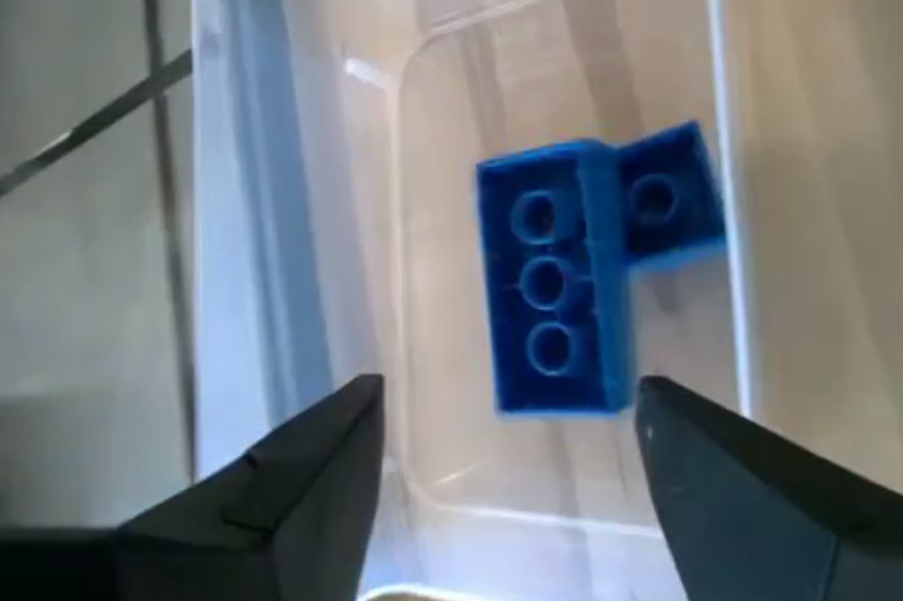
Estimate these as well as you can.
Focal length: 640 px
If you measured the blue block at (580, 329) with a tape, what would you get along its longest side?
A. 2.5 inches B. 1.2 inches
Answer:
A
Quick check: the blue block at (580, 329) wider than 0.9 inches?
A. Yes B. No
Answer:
A
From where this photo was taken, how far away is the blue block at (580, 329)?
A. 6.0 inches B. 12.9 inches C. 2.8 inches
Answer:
A
